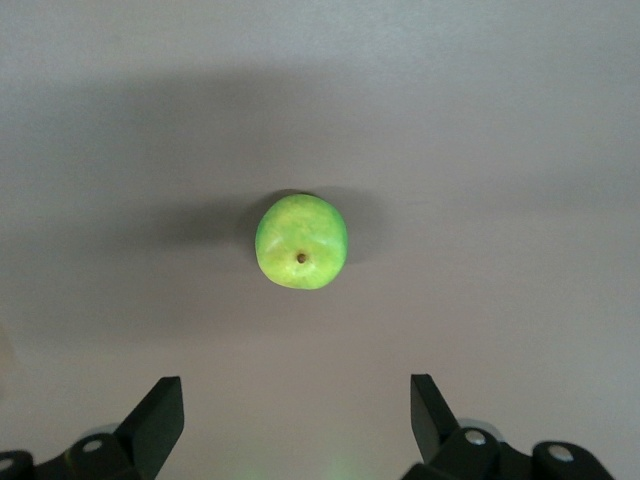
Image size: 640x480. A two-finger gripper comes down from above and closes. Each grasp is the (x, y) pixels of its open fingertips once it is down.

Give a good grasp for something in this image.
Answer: [[250, 237], [352, 241]]

